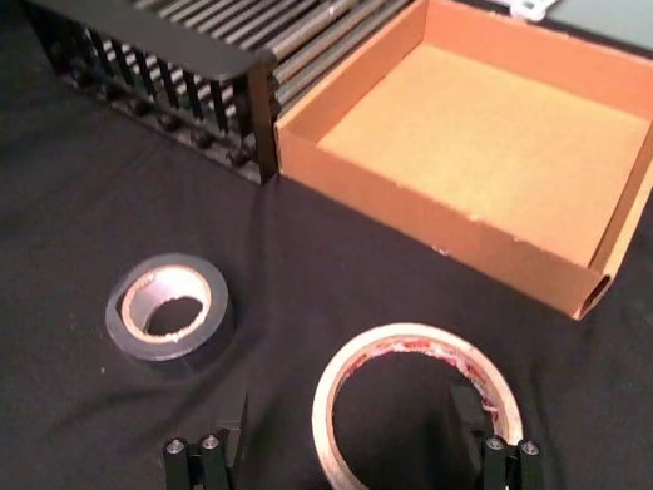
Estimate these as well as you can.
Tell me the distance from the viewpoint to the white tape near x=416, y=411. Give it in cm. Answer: ~22.4 cm
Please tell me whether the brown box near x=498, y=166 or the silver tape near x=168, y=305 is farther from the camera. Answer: the brown box
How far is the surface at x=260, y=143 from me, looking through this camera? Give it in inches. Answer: ~11.5 in
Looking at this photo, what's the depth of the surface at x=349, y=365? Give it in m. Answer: ~0.234 m
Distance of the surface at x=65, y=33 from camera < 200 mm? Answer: no
